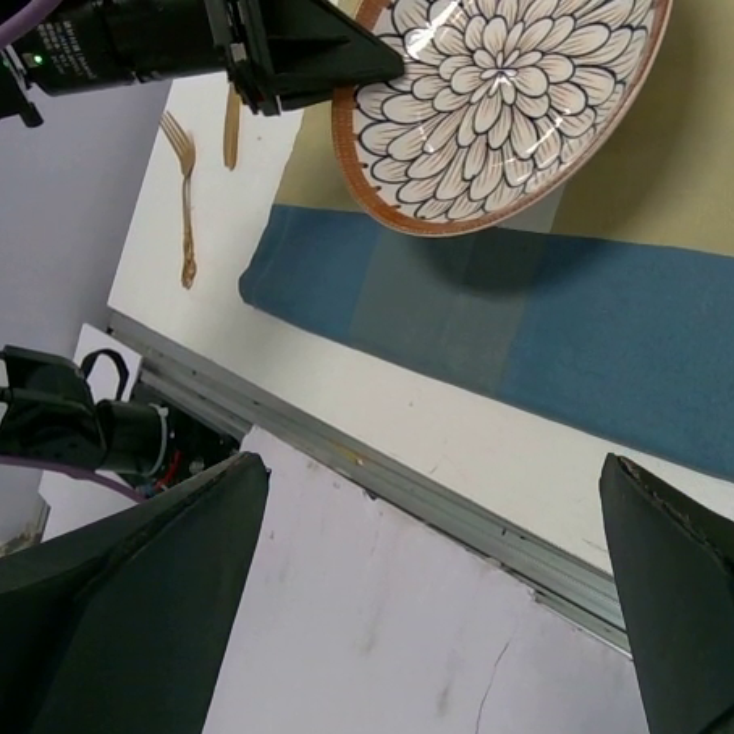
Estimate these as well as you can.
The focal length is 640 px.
The horizontal offset in the image from the tool tip to the plate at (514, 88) is 3.4 cm to the right.
The along-axis distance from the fingertips to the plate works out to 25.9 cm.
